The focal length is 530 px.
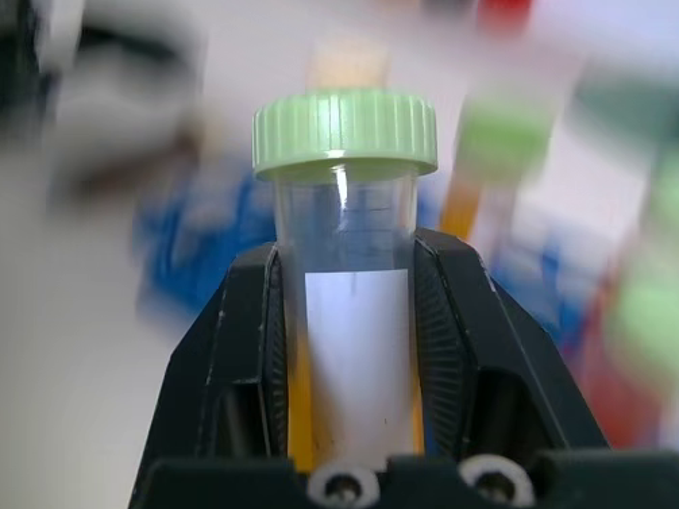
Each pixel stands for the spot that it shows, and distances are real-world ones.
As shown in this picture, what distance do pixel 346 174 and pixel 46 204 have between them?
0.291 m

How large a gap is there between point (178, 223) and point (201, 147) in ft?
0.436

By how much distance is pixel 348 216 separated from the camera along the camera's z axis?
8.9 centimetres

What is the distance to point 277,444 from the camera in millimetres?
70

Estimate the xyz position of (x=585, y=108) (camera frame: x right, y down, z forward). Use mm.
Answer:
(233, -139, 522)

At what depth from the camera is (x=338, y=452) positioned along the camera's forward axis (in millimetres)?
90

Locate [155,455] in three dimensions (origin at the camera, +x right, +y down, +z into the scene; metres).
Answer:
(-0.021, 0.023, 0.061)

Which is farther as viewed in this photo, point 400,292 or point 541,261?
point 541,261

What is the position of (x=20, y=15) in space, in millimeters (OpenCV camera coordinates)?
(-120, -90, 189)

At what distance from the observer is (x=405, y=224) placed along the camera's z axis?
0.311 feet

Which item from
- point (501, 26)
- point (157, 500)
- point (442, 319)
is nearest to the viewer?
point (157, 500)

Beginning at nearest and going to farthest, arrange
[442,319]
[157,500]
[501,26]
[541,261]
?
[157,500], [442,319], [541,261], [501,26]

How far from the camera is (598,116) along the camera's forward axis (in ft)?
1.676

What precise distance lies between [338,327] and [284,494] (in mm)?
37

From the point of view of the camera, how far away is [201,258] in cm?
24.8

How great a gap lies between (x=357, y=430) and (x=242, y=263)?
34 millimetres

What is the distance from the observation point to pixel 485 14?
701 millimetres

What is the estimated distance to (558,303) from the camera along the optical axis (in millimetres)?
257

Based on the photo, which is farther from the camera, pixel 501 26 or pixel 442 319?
pixel 501 26

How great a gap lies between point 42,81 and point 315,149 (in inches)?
6.97

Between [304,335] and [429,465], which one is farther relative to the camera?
[304,335]

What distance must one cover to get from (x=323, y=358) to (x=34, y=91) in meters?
0.184

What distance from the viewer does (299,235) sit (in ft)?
0.300
